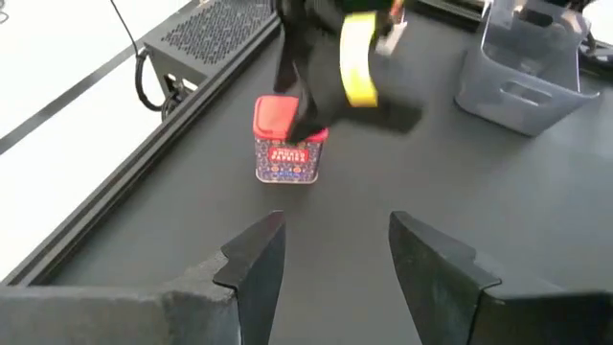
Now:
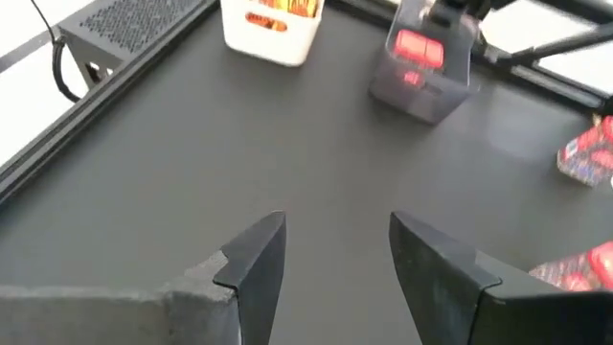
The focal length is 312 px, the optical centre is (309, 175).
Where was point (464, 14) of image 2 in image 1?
[566, 11]
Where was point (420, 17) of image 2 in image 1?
[511, 16]
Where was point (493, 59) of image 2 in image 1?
[602, 59]
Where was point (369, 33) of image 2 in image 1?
[451, 35]
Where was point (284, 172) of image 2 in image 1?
[366, 187]
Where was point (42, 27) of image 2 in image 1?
[128, 42]
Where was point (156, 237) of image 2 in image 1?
hidden
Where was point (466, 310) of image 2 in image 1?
on the gripper
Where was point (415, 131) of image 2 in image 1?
[508, 144]
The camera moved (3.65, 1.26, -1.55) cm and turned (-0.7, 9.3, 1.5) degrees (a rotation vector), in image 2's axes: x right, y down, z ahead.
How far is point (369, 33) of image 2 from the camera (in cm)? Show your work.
Same point in image 1: (451, 35)
Lens distortion: small
Without the rotation = (451, 35) rotated by (0.7, -9.3, -1.5) degrees = (391, 36)
Disparity in x = 391 - 369 = 22 px
Pixels from centre = 391 - 309 = 82 px
Depth = (focal length * move right - pixels from centre * move ahead) / disparity = (312 * 3.65 - 82 * (-1.55)) / 22 = (1138.8 - (-127.1)) / 22 = 1265.9 / 22 = 57.5 cm
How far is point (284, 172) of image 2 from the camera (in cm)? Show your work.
Same point in image 1: (366, 187)
Lens distortion: small
Without the rotation = (366, 187) rotated by (0.7, -9.3, -1.5) degrees = (315, 182)
Disparity in x = 315 - 284 = 31 px
Pixels from centre = 315 - 309 = 6 px
Depth = (focal length * move right - pixels from centre * move ahead) / disparity = (312 * 3.65 - 6 * (-1.55)) / 31 = (1138.8 - (-9.3)) / 31 = 1148.1 / 31 = 37.0 cm
